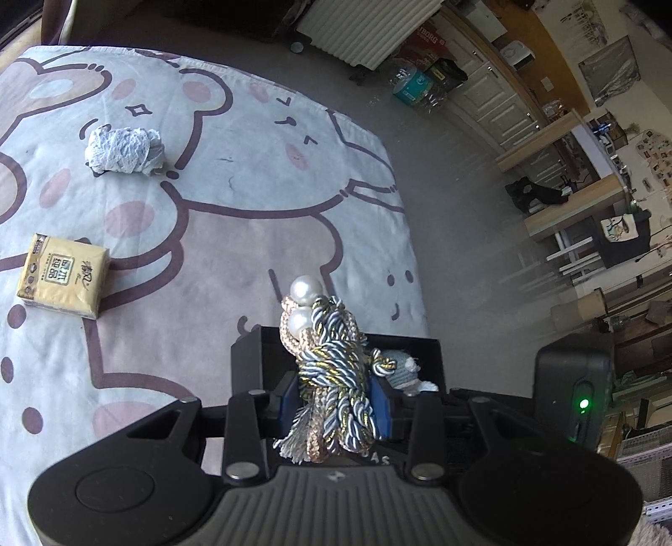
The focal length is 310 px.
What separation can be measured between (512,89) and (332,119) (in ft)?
5.960

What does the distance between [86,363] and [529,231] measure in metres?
2.071

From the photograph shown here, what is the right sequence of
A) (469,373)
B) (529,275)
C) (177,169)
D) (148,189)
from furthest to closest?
(529,275) > (469,373) > (177,169) > (148,189)

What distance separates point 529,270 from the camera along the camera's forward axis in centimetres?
139.6

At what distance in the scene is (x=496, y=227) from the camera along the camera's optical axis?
50.10 inches

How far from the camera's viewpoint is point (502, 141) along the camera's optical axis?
73.19 inches

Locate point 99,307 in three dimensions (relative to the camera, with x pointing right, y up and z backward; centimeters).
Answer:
(-18.9, -0.1, -20.0)

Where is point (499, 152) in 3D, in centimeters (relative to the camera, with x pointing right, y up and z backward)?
(123.8, 115.2, -191.2)

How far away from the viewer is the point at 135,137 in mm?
217

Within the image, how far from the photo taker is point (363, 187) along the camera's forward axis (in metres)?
0.447

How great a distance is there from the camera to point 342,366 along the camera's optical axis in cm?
13.8

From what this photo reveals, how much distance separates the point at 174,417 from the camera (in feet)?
0.274

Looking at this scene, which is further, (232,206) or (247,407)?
(232,206)

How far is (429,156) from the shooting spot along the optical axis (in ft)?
3.585

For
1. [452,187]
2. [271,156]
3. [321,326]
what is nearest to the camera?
[321,326]

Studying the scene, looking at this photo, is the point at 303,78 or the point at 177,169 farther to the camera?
the point at 303,78

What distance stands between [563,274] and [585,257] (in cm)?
28.7

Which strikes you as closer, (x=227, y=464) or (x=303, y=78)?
(x=227, y=464)

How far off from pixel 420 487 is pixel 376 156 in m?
0.544

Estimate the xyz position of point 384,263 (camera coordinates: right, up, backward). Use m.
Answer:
(0.065, 0.057, -0.411)

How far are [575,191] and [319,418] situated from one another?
2.092 metres

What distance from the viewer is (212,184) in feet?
0.975

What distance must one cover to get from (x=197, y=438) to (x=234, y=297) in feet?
0.679
